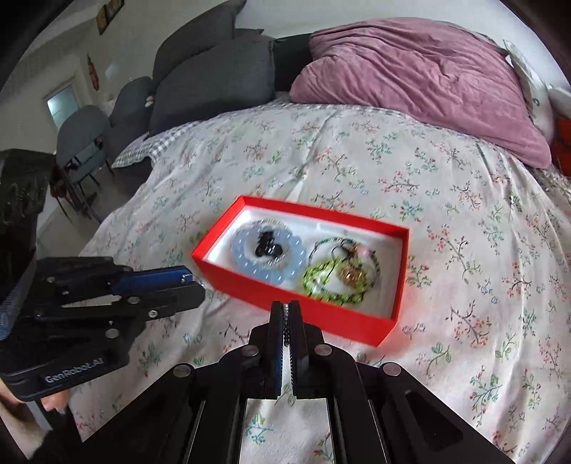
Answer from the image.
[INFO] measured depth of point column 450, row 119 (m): 0.352
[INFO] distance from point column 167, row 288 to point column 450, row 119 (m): 0.630
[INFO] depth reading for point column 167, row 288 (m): 0.118
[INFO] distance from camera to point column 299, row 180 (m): 0.314
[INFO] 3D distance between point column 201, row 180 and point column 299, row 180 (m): 0.204
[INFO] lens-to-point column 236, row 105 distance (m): 0.667
